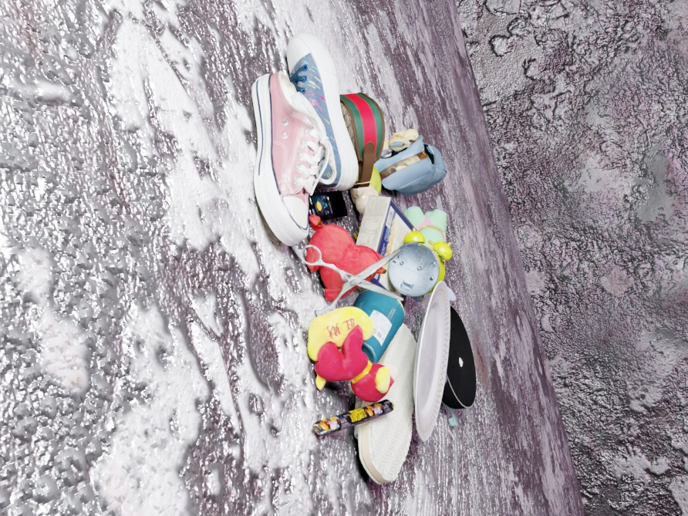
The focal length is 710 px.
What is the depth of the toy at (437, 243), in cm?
130.3
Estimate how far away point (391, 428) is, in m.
0.995
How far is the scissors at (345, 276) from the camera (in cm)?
91.9
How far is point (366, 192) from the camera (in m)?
1.158
